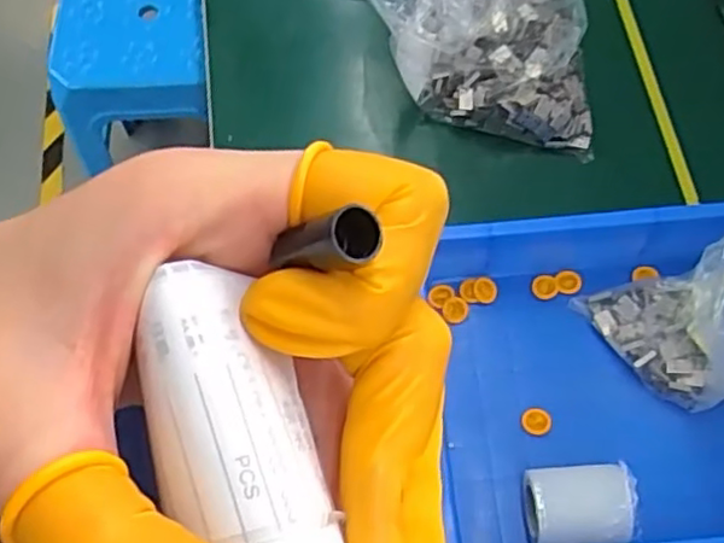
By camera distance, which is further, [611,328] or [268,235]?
[611,328]

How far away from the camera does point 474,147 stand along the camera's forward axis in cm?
67.0

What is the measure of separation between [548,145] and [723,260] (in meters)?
0.195

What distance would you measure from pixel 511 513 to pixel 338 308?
0.447 metres

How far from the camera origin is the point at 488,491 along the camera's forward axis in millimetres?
532

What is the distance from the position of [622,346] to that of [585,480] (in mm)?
116

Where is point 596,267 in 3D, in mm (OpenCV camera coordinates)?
(186, -3, 601)

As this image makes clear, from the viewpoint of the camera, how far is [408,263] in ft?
0.402

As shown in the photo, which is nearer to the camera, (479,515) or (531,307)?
(479,515)

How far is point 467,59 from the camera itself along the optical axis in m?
0.654

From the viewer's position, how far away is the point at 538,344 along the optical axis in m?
0.573

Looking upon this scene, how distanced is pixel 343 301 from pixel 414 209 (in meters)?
0.019

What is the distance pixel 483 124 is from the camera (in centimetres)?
65.3

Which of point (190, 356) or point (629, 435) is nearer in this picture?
point (190, 356)

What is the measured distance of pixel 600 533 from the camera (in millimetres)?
473

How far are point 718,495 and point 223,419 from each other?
0.490 metres

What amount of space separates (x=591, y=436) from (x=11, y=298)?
478 mm

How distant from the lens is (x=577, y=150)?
2.131 ft

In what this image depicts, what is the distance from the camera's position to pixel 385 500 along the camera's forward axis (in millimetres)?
124

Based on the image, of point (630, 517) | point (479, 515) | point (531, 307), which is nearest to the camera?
point (630, 517)

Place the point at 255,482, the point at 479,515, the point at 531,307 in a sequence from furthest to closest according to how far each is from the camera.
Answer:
the point at 531,307 → the point at 479,515 → the point at 255,482

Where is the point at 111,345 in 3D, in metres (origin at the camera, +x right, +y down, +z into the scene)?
(-0.041, 0.012, 0.124)

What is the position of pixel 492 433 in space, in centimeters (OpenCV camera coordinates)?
(9.5, 11.8, 54.7)
